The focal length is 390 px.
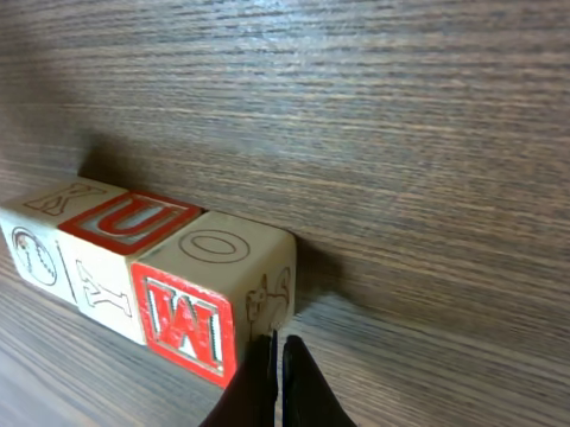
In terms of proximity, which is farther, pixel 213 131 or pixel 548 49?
pixel 213 131

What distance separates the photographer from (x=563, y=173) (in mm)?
68

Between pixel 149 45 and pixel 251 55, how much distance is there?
3.2 centimetres

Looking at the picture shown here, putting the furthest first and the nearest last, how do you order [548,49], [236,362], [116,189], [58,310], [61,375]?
[61,375]
[58,310]
[116,189]
[236,362]
[548,49]

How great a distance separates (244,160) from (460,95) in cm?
5.3

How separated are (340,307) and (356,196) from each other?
3.4cm

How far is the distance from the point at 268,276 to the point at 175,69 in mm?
58

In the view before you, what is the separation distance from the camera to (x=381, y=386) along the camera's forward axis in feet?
0.362

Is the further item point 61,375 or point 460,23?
point 61,375

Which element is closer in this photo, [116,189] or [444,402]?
[444,402]

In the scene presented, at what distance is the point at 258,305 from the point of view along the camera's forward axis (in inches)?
3.60

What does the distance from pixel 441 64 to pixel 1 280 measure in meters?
0.256

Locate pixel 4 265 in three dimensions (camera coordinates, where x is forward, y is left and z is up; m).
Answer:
(0.211, 0.157, -0.029)

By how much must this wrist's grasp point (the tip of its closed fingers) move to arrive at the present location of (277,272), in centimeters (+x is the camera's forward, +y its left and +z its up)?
(0.2, 0.0, 2.0)

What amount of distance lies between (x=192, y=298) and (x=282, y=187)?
35 millimetres

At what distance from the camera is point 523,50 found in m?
0.064

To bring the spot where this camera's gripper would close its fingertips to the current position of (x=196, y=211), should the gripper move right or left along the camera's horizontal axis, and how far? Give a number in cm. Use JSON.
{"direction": "left", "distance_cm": 2.4}

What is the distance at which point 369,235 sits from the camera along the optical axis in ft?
0.300

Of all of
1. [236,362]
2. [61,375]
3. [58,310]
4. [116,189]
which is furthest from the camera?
[61,375]

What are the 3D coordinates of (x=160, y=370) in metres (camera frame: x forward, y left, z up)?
(0.172, 0.056, -0.071)

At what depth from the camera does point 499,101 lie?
0.068 m

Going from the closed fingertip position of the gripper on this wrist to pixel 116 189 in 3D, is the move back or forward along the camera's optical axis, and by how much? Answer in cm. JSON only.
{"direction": "forward", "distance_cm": 3.1}

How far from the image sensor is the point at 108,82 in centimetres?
11.2

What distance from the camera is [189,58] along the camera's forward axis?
0.095 meters

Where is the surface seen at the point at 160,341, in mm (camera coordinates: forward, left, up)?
(98, 32, -33)

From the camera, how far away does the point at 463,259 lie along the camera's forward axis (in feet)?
0.273

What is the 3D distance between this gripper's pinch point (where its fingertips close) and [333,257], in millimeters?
27
